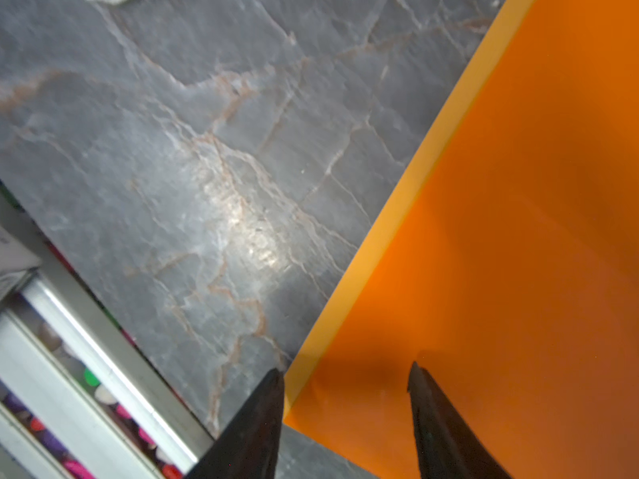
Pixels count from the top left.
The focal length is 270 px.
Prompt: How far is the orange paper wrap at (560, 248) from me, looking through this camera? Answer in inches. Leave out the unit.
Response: 3.4

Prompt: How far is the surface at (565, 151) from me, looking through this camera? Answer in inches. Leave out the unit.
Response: 3.2

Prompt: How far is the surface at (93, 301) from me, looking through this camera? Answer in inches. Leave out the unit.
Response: 4.5

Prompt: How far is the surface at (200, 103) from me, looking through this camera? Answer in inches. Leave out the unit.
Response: 3.6

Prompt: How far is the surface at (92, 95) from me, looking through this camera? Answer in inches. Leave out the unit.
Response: 3.7

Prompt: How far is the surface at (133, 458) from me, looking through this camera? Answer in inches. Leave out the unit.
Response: 4.8

